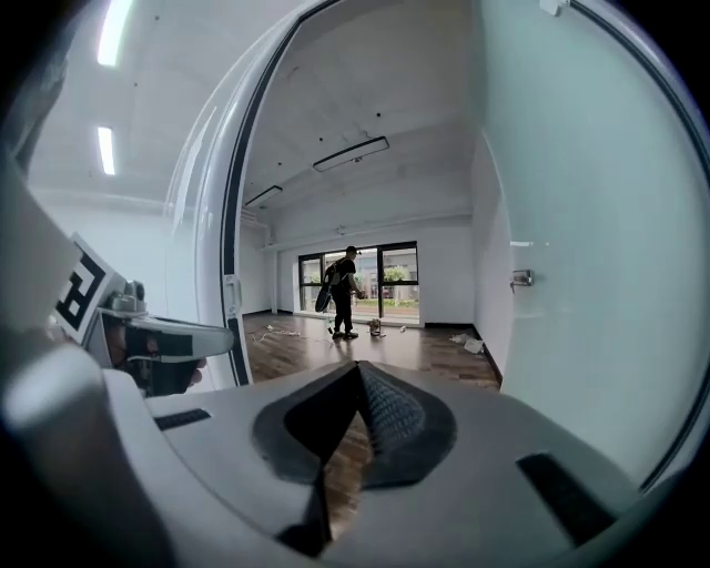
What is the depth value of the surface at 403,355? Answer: Looks like 2.10 m.
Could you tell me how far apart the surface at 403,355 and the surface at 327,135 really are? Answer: It's about 3.56 m.
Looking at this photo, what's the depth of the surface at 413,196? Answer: I'd say 3.02 m.
